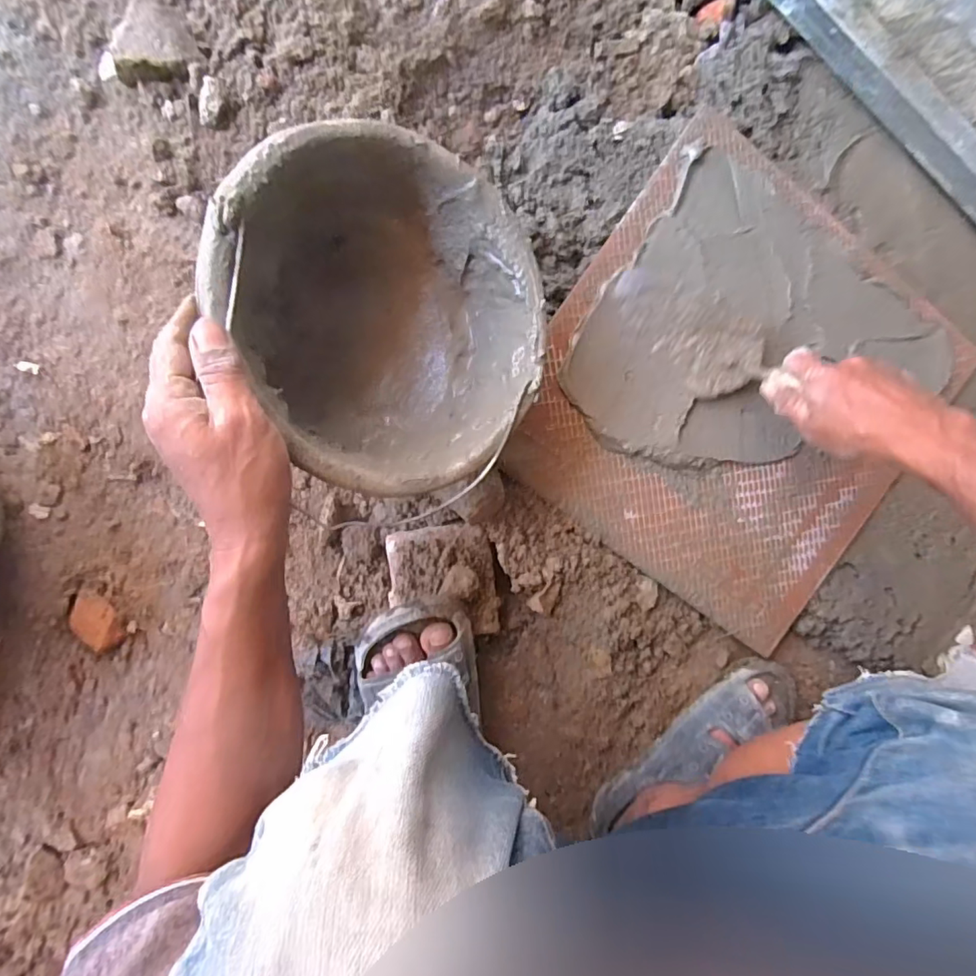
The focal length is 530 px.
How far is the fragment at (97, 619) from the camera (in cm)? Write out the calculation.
Edges: (75, 596), (116, 648)
Physical size ≈ 6.5 cm
Size in pixels = √((116 - 75)² + (648 - 596)²) = 66 px
Distance = focal length × physical size / size in pixels = 530 × 6.5 / 66 = 52.2 cm
